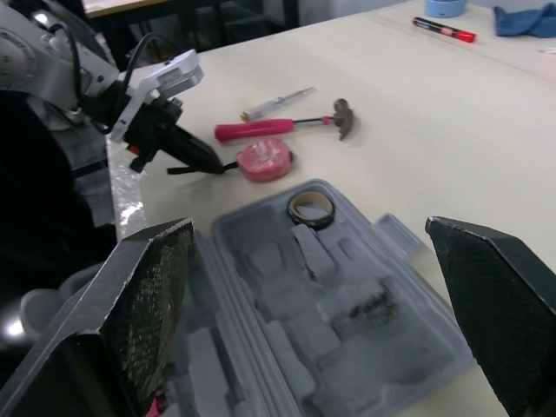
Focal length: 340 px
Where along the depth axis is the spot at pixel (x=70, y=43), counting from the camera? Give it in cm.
About 29cm from the camera.

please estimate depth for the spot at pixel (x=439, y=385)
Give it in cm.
The spot at pixel (x=439, y=385) sits about 20cm away.

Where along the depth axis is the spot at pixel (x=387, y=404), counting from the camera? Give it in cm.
19cm or so.

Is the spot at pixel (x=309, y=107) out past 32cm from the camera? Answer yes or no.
Yes

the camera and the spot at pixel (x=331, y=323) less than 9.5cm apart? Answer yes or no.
No

